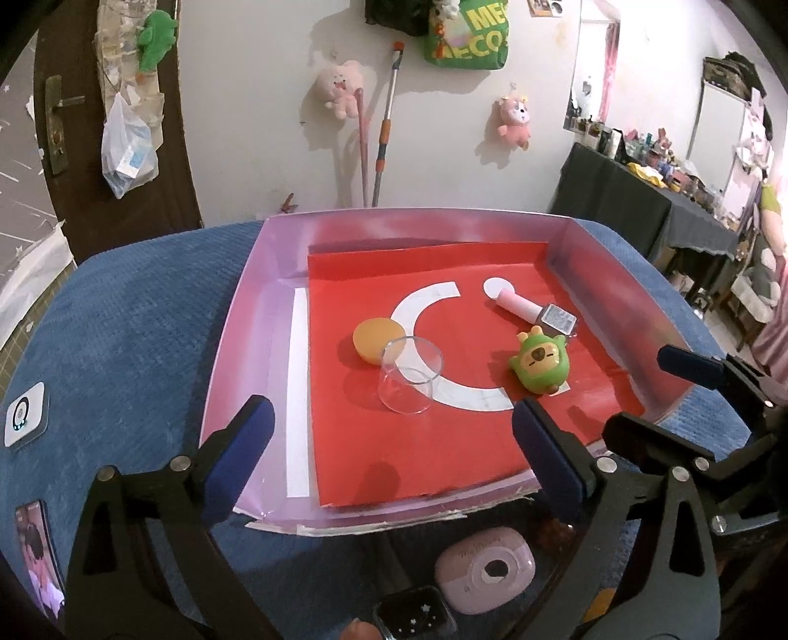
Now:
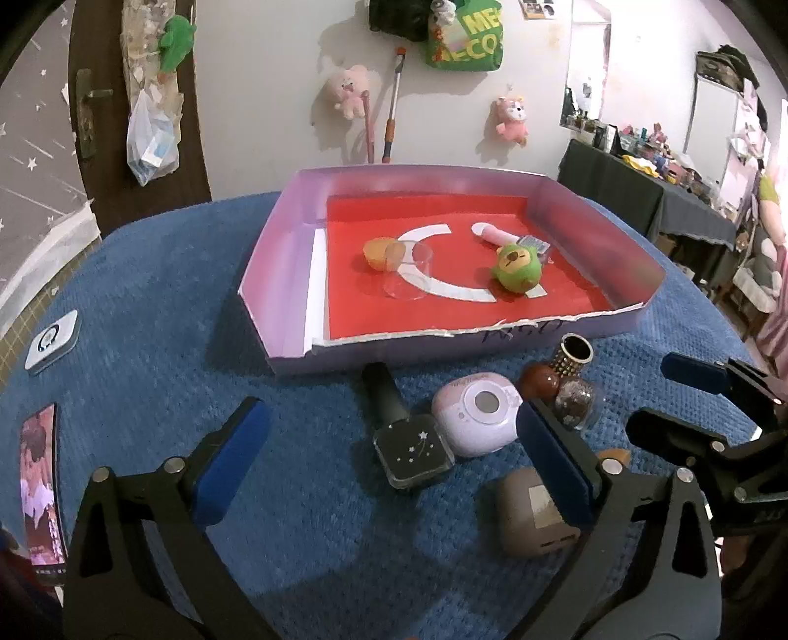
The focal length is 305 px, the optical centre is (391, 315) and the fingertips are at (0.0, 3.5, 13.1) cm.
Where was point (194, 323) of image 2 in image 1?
[160, 429]
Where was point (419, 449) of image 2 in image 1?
[421, 621]
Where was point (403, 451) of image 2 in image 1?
[405, 623]
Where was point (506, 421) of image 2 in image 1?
[513, 585]
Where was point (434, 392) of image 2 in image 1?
[438, 551]
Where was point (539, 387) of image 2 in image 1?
[553, 540]
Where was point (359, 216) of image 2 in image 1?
[348, 273]
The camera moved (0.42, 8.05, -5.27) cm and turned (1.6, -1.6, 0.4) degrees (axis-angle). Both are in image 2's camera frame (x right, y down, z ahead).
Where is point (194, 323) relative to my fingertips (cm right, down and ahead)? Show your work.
Same point in image 1: (160, 429)
Lens distortion: too large to triangulate
Depth ≈ 21.3 cm
Right of the camera ≈ -16.2 cm
Down from the camera ≈ 0.6 cm
Offset = (right, down, depth) − fingertips = (-16.2, 0.6, 21.3) − (0.0, 3.5, 13.1) = (-16.2, -2.9, 8.2) cm
Between the fingers? no
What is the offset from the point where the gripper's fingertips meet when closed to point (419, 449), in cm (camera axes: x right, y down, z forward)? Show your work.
Same point in image 1: (421, 621)
Lens distortion: too large to triangulate
Depth ≈ 13.4 cm
Right of the camera ≈ 1.4 cm
Down from the camera ≈ 6.4 cm
Offset = (right, down, depth) − fingertips = (1.4, 6.4, 13.4) − (0.0, 3.5, 13.1) = (1.4, 2.9, 0.3) cm
Between the fingers? no
